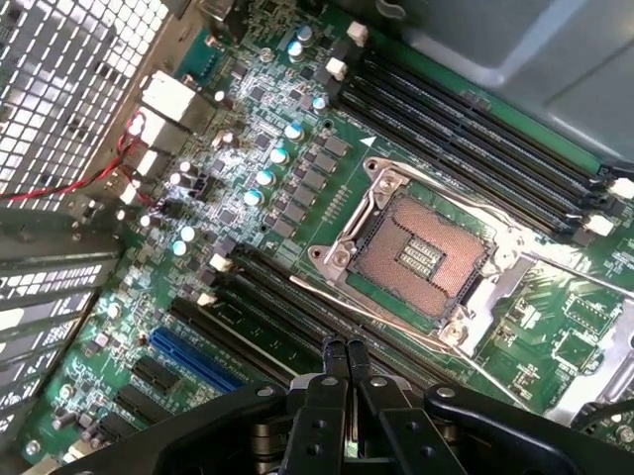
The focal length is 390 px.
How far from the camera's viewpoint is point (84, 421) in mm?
228

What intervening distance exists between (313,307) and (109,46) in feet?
0.506

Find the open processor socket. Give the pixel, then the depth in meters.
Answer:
(421, 260), 0.205 meters

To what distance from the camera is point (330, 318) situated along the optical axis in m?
0.211

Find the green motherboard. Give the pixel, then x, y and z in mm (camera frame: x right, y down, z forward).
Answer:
[286, 130], at (-16, -59, 205)

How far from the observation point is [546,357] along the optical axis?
199 mm

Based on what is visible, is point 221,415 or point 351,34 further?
point 351,34

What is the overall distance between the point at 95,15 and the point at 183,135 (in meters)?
0.073

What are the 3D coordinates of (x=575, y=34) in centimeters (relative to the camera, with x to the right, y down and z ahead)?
(8.9, -7.2, 13.3)

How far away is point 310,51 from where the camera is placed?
0.212 metres

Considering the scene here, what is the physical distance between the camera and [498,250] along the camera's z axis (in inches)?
7.83

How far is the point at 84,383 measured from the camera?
230 mm

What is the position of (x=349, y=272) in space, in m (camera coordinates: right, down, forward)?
(0.018, 0.016, 0.209)

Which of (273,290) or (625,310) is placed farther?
(273,290)

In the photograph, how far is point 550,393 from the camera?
0.199 m

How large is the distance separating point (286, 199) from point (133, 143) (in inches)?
3.39

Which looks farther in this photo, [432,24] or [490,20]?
[432,24]

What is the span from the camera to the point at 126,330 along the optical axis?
22.7 centimetres

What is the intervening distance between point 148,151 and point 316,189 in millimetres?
92
